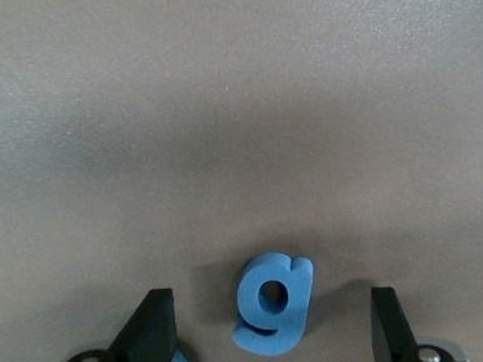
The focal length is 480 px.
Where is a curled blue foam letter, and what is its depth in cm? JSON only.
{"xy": [271, 323], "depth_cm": 15.6}
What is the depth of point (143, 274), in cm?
16.4
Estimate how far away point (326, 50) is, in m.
0.150
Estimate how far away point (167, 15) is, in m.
0.150
